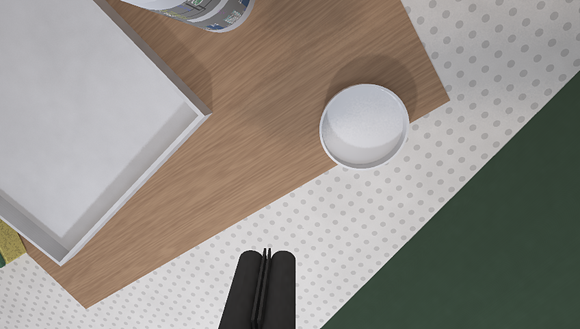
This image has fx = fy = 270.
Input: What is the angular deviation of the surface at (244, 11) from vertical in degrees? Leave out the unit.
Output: 0
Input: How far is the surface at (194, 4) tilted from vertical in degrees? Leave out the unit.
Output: 0
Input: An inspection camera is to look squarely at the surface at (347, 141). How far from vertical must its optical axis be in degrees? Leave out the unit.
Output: 0
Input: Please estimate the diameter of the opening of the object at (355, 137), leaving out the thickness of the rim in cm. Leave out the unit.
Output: 7.4
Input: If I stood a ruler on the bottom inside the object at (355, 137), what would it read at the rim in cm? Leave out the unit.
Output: 1.1
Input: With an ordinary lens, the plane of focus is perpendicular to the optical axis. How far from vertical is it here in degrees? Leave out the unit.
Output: 70
